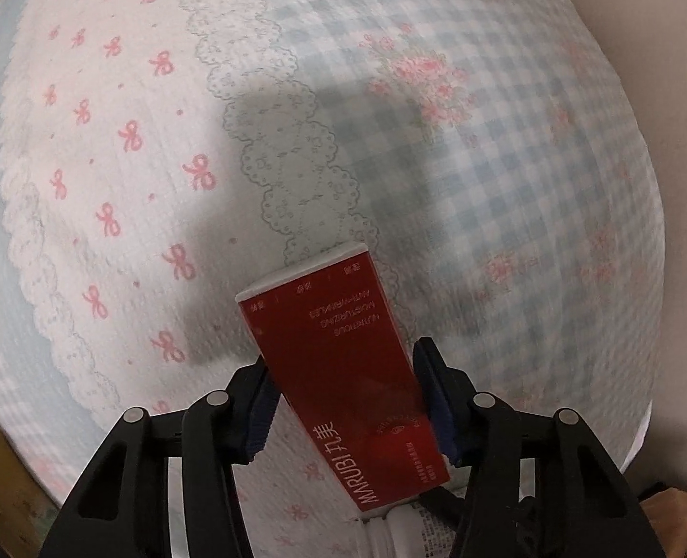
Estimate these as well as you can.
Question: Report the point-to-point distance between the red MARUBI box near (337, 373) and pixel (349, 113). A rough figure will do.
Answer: That's roughly 4 in.

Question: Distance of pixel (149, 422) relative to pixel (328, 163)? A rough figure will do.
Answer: It comes to 4 in.

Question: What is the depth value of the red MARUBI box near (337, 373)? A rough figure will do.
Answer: 4 in.

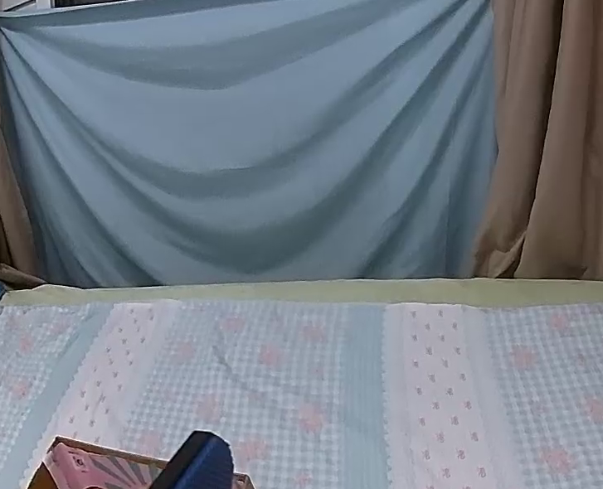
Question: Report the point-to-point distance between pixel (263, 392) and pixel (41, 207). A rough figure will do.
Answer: That's roughly 37 in.

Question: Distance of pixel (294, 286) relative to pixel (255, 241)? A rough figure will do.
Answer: It comes to 11 in.

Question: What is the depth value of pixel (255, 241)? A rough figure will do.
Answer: 51 in.

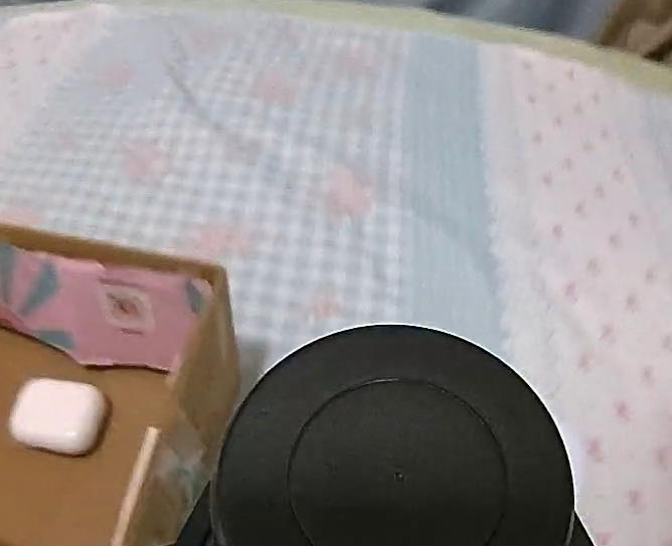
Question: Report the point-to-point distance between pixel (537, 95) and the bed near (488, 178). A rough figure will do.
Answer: That's roughly 6 in.

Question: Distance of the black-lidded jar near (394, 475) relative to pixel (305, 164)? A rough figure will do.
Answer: It comes to 16 in.

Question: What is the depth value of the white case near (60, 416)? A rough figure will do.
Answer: 12 in.

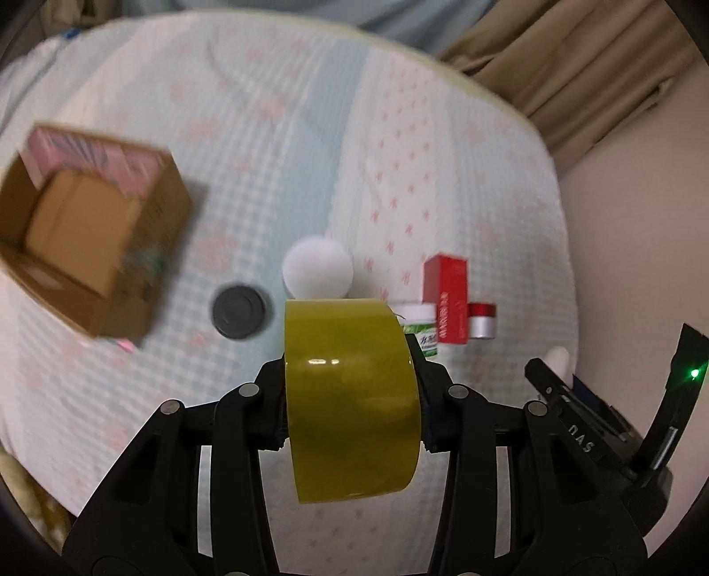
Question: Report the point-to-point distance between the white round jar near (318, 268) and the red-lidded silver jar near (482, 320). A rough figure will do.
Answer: That's roughly 8 in.

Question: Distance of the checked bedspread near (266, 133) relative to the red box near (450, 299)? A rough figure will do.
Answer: It comes to 12 in.

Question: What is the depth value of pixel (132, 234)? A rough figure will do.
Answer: 7 in.

